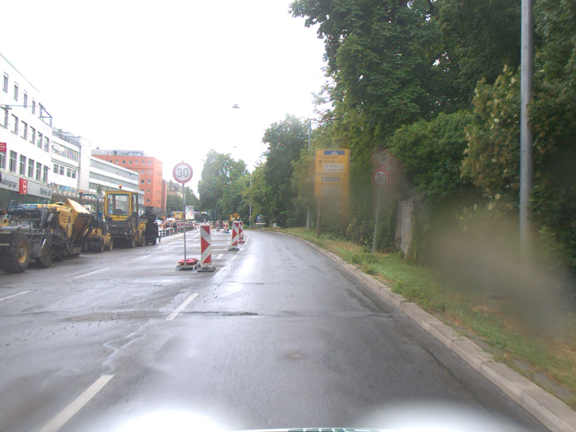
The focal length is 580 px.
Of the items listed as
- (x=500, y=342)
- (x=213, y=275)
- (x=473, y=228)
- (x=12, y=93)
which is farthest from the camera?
(x=12, y=93)

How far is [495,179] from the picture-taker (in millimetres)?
13822

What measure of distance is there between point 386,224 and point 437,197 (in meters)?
10.3

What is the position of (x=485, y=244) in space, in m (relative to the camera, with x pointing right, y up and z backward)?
(4.77, -0.66, -13.91)

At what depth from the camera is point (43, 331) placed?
25.8ft

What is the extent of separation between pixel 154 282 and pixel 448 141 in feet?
28.4

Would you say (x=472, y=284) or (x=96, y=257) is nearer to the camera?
(x=472, y=284)

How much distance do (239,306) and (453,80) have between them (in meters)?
16.0

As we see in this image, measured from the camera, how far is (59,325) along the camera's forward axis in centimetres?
815

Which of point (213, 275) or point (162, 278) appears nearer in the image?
point (162, 278)

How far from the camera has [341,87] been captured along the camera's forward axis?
28.9 m

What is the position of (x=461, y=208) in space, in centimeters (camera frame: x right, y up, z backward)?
(511, 22, -1697)

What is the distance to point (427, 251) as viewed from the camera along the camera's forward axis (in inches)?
730

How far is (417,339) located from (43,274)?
11.3 meters

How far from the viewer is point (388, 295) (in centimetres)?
1116

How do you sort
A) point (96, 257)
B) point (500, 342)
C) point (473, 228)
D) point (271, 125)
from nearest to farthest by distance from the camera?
point (500, 342), point (473, 228), point (96, 257), point (271, 125)

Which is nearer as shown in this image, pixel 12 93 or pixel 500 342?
pixel 500 342

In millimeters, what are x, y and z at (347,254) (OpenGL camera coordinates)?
(2181, -1345, -21140)

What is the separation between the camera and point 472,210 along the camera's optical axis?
16443 millimetres

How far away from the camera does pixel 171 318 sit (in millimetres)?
8815

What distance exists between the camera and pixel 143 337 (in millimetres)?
7348

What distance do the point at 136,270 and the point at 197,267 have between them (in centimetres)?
174

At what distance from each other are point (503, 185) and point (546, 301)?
9.50 feet
